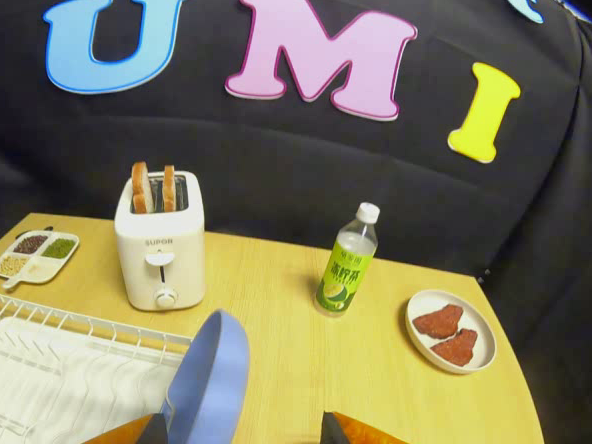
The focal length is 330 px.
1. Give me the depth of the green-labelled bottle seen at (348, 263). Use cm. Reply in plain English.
The green-labelled bottle seen at (348, 263) is at a depth of 44.6 cm.
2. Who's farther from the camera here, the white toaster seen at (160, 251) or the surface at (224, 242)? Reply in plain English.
Of the two, the white toaster seen at (160, 251) and the surface at (224, 242), the farther is the surface at (224, 242).
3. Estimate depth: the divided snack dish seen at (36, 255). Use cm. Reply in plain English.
Relative to the camera, the divided snack dish seen at (36, 255) sits at a depth of 46.5 cm.
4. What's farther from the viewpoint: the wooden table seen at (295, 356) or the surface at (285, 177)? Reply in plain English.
Between the wooden table seen at (295, 356) and the surface at (285, 177), the greater distance from the camera belongs to the surface at (285, 177).
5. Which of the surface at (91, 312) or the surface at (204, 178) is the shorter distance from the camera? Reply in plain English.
Comparing how far the surface at (91, 312) and the surface at (204, 178) are from the camera, the nearer is the surface at (91, 312).
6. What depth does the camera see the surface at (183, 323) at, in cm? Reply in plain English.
The range from the camera to the surface at (183, 323) is 41.7 cm.
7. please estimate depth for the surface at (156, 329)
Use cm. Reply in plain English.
The estimated depth of the surface at (156, 329) from the camera is 39.6 cm.
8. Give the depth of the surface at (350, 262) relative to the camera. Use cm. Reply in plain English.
From where the picture was taken, the surface at (350, 262) is about 44.4 cm away.
